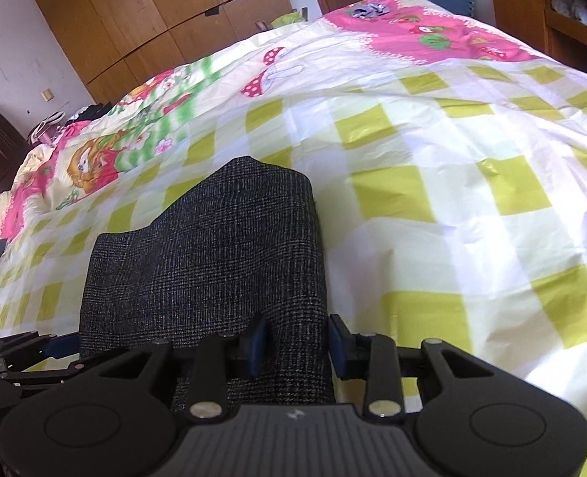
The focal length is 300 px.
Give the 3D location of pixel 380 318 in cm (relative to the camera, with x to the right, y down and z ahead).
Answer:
(5.0, 4.6, 16.7)

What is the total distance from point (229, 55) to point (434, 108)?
2.398 ft

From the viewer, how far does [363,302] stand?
17.8 cm

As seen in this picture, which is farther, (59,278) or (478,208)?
(59,278)

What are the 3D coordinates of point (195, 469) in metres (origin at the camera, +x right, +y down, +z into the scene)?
(-0.017, 0.039, 0.038)

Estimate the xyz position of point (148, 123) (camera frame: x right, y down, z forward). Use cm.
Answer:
(-35.1, -28.2, 64.4)

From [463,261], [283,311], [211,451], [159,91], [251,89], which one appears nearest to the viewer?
[211,451]

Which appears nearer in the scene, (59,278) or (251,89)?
(59,278)

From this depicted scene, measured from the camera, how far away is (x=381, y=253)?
0.631 feet

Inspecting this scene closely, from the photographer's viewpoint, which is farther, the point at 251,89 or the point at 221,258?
the point at 251,89

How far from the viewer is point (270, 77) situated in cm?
50.2

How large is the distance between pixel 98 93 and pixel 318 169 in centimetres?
245.6

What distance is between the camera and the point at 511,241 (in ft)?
0.555

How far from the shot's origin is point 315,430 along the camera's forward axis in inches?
1.97

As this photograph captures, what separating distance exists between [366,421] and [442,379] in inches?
0.96

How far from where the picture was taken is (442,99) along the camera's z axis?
272 millimetres

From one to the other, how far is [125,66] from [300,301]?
239.9 centimetres

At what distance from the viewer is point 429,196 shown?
0.702 ft

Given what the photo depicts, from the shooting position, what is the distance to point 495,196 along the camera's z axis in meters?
0.194

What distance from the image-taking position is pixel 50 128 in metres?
1.226

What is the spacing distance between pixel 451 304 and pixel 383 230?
70 millimetres

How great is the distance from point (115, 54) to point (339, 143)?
228.2 cm

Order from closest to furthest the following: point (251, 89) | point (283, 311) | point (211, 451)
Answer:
point (211, 451)
point (283, 311)
point (251, 89)
